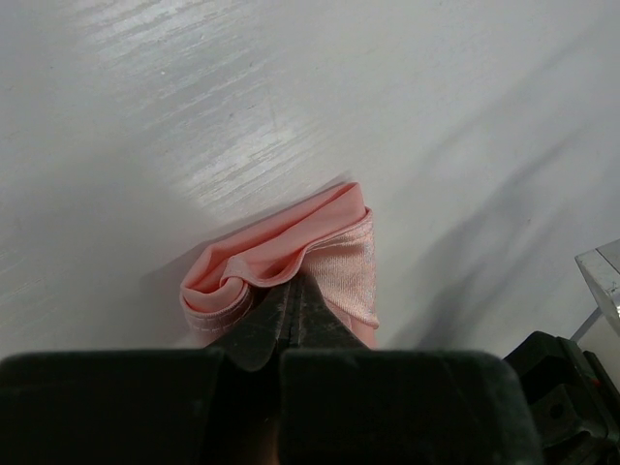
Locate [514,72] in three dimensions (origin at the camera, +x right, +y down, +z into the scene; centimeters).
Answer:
(10.4, -8.6, 19.4)

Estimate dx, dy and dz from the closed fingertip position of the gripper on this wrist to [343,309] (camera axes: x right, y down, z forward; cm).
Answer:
(1.8, 1.3, 0.4)

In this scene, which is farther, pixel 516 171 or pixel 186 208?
pixel 516 171

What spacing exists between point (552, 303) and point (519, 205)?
17.0 centimetres

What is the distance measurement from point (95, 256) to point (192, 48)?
6.5cm

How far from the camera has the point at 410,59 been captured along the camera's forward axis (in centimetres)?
15.1

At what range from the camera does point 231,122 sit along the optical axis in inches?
4.66

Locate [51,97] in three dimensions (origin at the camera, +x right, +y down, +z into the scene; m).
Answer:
(-0.063, -0.034, 0.091)

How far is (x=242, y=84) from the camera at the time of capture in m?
0.116

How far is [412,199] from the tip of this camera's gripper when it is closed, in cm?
7.2

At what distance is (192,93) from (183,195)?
3.0cm

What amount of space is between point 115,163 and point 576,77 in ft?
0.866

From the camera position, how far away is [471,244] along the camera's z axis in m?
0.230

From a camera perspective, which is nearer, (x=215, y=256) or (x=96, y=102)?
(x=96, y=102)

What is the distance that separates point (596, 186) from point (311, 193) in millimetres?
295

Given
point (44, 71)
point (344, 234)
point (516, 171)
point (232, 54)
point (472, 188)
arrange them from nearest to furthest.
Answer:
point (44, 71) → point (232, 54) → point (344, 234) → point (472, 188) → point (516, 171)

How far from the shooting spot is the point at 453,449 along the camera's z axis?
0.095 ft

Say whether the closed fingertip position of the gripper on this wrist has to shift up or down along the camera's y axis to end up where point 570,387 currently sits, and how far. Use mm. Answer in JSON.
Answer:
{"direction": "down", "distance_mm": 52}

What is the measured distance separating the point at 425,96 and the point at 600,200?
26.9 cm

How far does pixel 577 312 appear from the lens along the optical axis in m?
0.425

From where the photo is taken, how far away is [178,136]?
11.1 cm

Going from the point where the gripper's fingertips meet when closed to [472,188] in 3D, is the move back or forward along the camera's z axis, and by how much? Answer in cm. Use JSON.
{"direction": "forward", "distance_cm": 5.9}

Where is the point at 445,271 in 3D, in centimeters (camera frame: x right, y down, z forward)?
(7.8, 2.0, 22.3)

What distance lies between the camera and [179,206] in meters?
0.119

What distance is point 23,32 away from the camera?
0.084 metres

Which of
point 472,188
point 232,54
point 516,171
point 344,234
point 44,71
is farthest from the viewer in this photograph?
point 516,171

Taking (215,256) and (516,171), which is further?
(516,171)
